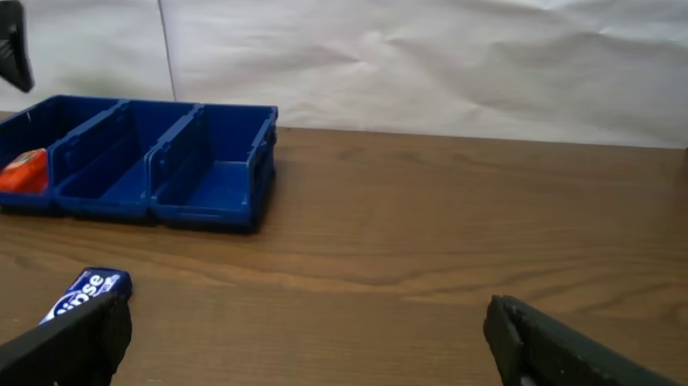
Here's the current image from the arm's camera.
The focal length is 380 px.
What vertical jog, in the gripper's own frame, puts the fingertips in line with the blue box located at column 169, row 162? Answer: 0.091 metres down.
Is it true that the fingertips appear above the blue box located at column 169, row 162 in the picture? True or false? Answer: False.
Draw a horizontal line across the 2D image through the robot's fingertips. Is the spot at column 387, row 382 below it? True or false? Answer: True.
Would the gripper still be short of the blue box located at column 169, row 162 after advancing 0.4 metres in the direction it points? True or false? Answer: False.
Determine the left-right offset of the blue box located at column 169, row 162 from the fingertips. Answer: 0.147 metres left.
